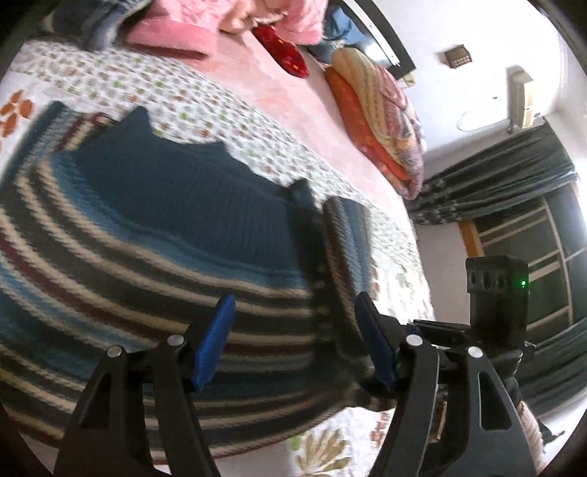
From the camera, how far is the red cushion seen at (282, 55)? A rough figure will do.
51 cm
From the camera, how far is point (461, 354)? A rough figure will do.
6 cm
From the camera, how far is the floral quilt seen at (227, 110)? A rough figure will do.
27 cm
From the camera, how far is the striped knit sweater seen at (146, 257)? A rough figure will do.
13 cm
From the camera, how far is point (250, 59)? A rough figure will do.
39 cm
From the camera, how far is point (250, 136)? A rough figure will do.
29 cm
